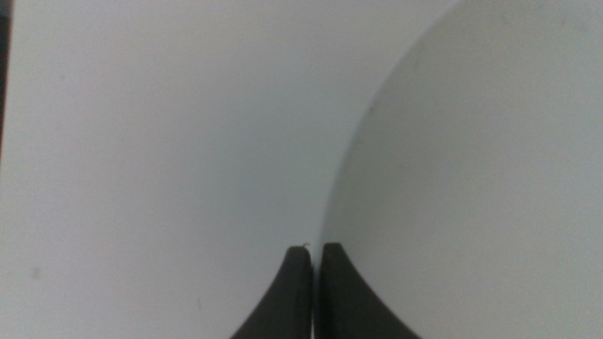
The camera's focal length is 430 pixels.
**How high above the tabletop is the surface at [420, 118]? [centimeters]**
roughly 3.9 cm

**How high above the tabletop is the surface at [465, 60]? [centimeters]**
roughly 3.7 cm

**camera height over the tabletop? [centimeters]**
roughly 18.1 cm

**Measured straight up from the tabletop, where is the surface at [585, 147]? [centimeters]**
roughly 2.7 cm

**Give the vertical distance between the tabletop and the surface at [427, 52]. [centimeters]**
roughly 3.8 cm

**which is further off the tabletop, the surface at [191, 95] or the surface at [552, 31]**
the surface at [552, 31]

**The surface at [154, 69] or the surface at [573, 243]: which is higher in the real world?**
the surface at [573, 243]

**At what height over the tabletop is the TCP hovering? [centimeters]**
roughly 6.8 cm

